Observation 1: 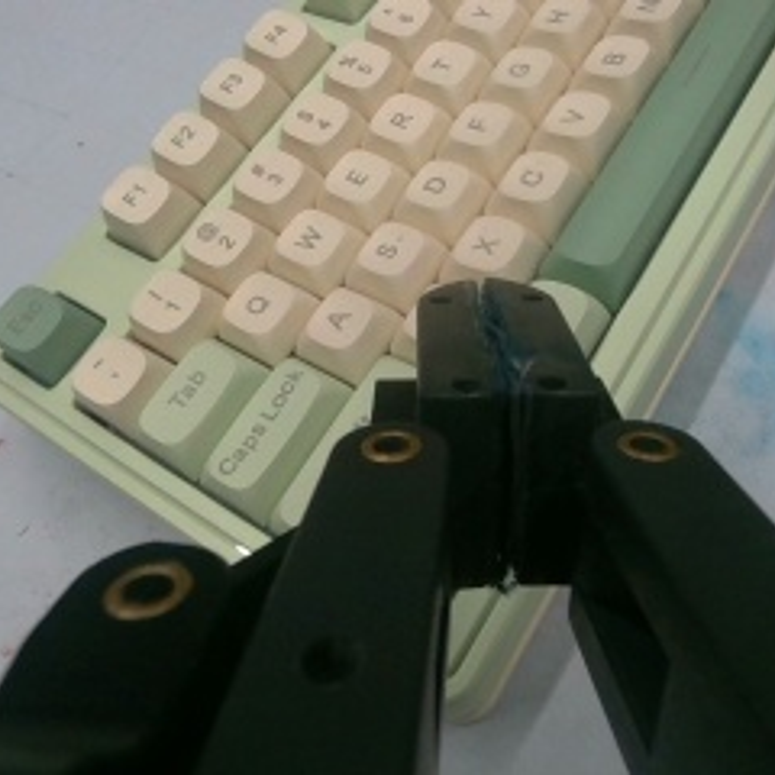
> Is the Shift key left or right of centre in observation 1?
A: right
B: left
B: left
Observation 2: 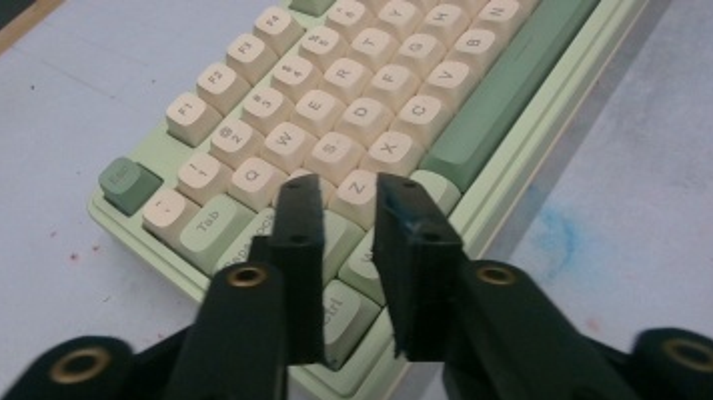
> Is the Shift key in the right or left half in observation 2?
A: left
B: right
A: left
